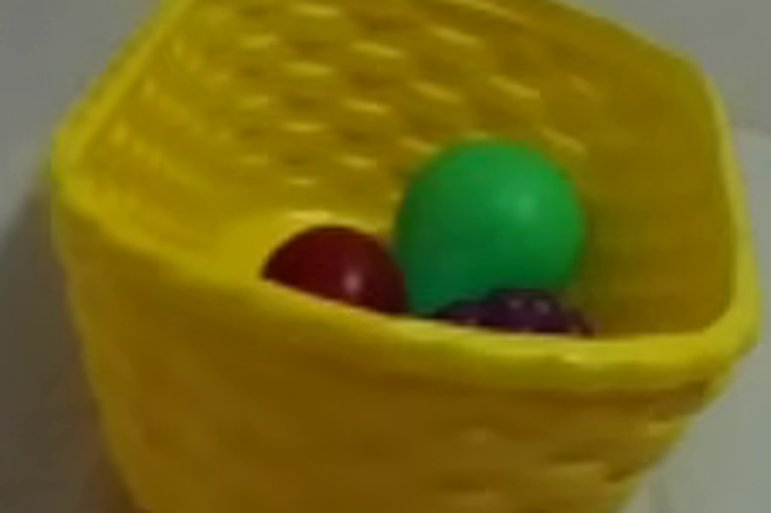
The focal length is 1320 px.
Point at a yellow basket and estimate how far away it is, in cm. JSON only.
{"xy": [382, 460], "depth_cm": 30.3}
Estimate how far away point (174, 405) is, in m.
0.302
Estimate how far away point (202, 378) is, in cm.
29.1
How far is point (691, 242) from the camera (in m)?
0.385
